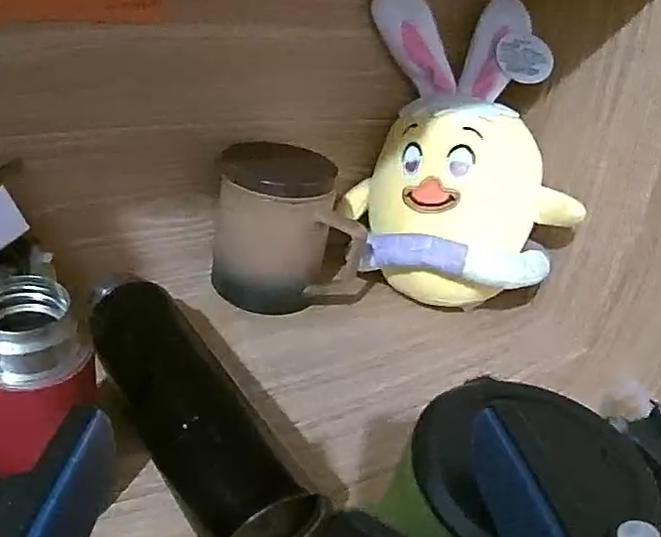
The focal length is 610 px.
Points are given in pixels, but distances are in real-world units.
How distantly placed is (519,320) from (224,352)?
27.5 centimetres

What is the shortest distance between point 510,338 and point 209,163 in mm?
297

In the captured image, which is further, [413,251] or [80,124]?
[413,251]

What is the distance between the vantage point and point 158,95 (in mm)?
428

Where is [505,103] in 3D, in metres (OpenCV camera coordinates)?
(0.171, -0.158, 0.560)

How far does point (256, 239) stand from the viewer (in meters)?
0.447

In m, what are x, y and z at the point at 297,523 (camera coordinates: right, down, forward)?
(-0.016, 0.129, 0.289)

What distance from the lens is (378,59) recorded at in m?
0.524

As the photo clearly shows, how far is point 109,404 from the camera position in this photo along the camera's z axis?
0.362 m

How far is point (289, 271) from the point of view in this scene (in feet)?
1.519

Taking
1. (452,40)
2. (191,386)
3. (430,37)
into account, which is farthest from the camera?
(452,40)

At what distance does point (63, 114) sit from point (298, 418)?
266mm

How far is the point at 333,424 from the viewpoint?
0.391 metres

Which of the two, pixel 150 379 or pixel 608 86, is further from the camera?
pixel 608 86

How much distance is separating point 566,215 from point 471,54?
0.564ft

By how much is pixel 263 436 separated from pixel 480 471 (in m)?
0.200

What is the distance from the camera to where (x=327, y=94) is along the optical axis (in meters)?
0.515

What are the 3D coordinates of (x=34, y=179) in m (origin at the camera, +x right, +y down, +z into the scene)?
(-0.215, -0.065, 0.403)

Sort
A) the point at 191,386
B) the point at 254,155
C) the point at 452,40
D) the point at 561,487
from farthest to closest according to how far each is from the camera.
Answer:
the point at 452,40 → the point at 254,155 → the point at 191,386 → the point at 561,487

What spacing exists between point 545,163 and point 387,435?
0.981 feet

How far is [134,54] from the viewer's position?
40.1cm

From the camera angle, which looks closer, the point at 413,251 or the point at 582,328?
the point at 413,251

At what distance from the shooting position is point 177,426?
290 mm
